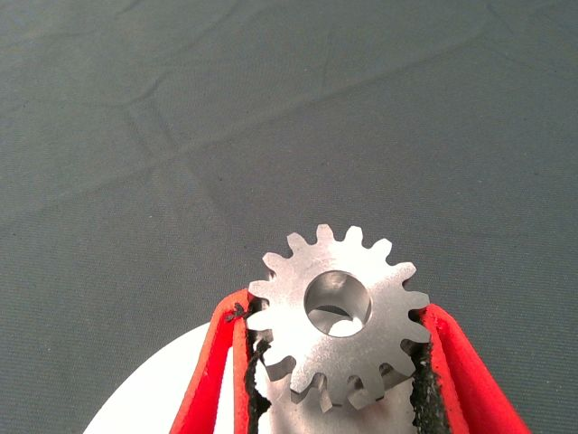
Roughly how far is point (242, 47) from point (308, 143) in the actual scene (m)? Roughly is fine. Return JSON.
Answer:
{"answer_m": 0.09}
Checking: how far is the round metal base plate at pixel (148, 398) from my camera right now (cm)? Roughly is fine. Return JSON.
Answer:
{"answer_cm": 12}
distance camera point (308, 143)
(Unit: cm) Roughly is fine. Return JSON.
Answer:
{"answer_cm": 18}
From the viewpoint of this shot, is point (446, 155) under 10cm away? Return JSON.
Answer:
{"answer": false}
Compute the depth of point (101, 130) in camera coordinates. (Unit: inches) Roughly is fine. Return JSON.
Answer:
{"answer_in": 7}
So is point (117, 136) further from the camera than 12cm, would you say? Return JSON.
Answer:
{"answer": true}
